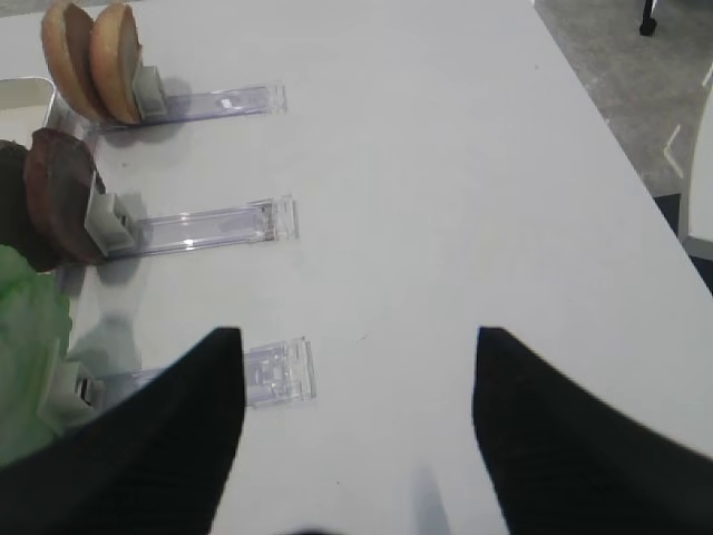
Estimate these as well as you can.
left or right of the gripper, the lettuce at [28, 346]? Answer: left
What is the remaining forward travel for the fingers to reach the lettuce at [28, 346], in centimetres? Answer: 12.5
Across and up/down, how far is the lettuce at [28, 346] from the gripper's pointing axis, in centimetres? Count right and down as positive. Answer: [-15.5, 6.2]
